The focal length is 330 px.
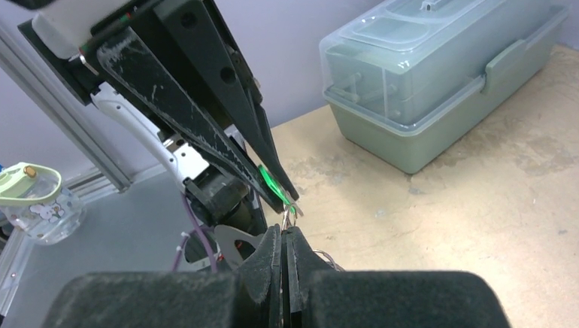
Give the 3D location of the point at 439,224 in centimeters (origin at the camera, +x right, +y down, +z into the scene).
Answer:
(22.1, 8.9, 48.0)

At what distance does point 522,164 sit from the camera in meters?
0.509

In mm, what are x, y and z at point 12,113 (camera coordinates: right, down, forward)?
(-638, -115, 740)

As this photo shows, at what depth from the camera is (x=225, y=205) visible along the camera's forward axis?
48.3cm

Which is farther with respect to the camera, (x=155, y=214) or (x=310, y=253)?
(x=155, y=214)

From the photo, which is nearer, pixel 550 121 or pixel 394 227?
pixel 394 227

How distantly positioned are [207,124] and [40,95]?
1.992ft

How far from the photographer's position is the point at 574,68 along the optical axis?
0.626m

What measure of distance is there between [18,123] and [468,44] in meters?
0.950

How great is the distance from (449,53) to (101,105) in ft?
1.654

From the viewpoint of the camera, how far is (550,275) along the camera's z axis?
0.391m

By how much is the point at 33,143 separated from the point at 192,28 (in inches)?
34.32

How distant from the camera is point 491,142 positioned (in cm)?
55.7

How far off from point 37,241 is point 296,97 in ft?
2.128

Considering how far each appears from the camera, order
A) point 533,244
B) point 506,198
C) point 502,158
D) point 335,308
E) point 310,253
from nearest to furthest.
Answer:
1. point 335,308
2. point 310,253
3. point 533,244
4. point 506,198
5. point 502,158

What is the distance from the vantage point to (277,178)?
7.51 inches

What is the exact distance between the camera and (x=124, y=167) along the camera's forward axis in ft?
2.546

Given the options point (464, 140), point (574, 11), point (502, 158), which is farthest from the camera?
point (574, 11)

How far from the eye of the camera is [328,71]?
56.8 cm

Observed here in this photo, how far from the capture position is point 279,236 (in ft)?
0.433

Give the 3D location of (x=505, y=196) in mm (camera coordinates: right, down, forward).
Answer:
(320, 48, 479)

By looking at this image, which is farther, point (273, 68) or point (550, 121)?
point (273, 68)

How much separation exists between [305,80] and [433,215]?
425 mm
